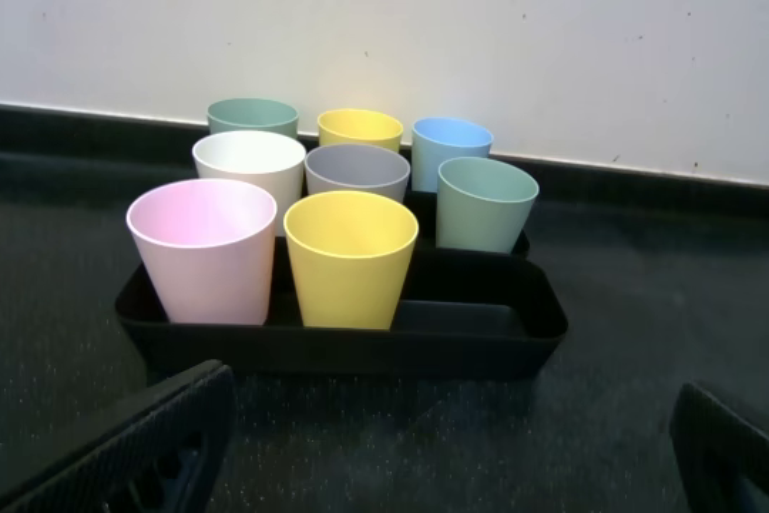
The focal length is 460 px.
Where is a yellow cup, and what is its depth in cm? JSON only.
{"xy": [349, 227], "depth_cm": 30.7}
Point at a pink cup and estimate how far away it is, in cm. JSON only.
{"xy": [201, 221], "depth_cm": 28.7}
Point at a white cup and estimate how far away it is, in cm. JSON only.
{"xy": [255, 157], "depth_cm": 36.7}
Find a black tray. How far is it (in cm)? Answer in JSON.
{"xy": [457, 299], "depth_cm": 36.5}
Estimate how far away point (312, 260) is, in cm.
24.6
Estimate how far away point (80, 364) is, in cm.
26.8
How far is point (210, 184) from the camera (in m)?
0.281
